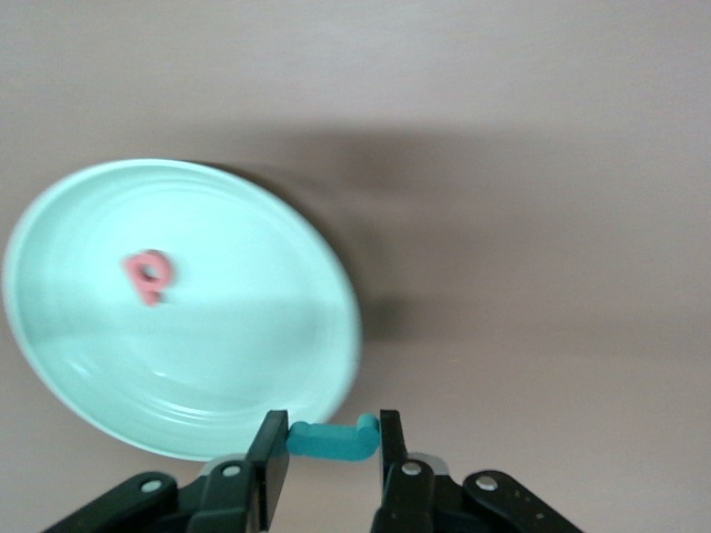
### Depth ordering question: the surface at (271, 308) in front of the surface at (429, 493) relative to the camera? (yes/no)
no

### Looking at this photo, what's the depth of the surface at (374, 325)?
270 mm

### the depth at the surface at (634, 87)?
211 mm

### Please estimate how far the surface at (374, 325) lies from the surface at (447, 231).
74 mm

### What is the direct line distance between the surface at (429, 493) and the surface at (191, 219)?
193 mm

### Less than 520 mm between the lens and the surface at (447, 231)? (yes/no)
yes

### Find the distance between the surface at (191, 219) and the camera.
240 mm

